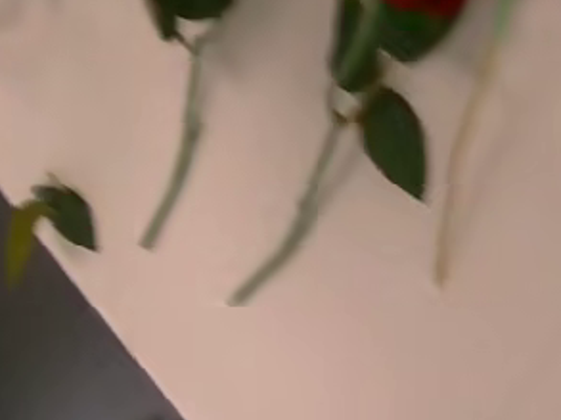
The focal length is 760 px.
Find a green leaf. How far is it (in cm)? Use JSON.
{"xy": [395, 139], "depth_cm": 37.3}
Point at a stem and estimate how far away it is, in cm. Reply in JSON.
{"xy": [305, 215], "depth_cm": 43.2}
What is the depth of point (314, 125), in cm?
41.6
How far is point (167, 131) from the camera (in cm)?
50.7
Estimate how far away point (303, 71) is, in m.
0.415
